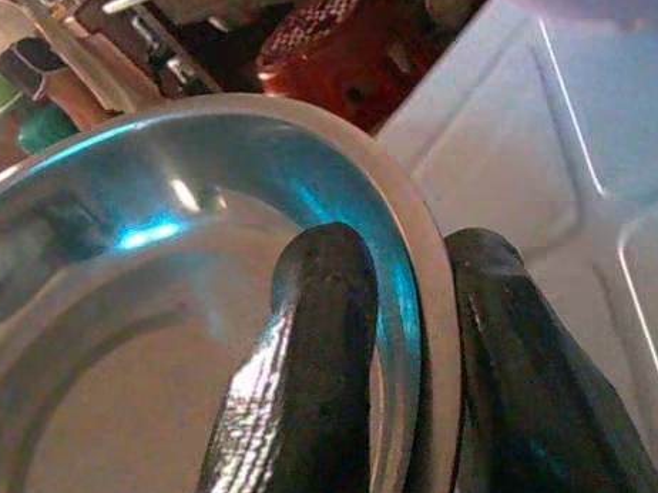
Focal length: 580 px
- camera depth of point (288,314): 0.07m
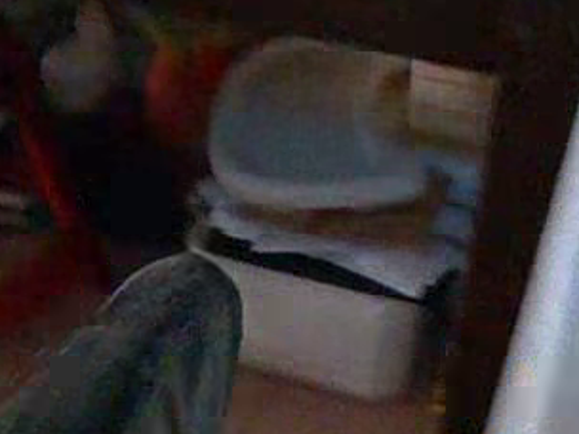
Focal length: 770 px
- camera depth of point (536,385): 0.15m
